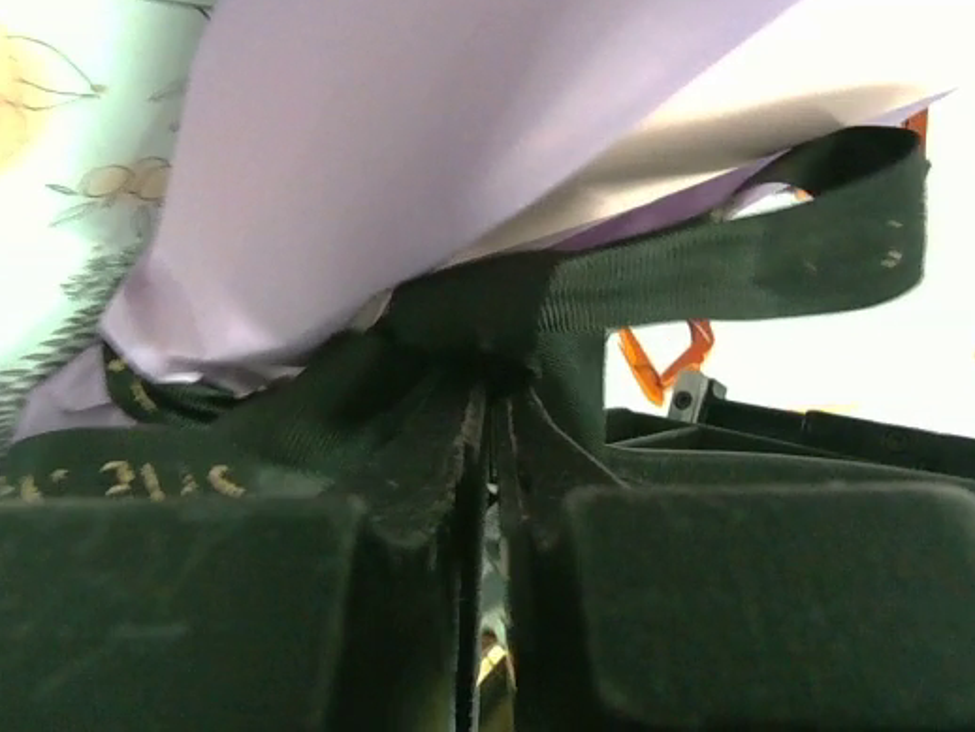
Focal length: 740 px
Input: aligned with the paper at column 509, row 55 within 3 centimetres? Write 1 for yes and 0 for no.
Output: 0
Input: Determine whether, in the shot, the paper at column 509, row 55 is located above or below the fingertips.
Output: above
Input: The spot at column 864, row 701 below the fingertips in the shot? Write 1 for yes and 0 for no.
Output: 1
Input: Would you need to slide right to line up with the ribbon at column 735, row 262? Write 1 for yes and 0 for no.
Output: 1
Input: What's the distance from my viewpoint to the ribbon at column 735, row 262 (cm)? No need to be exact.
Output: 11 centimetres
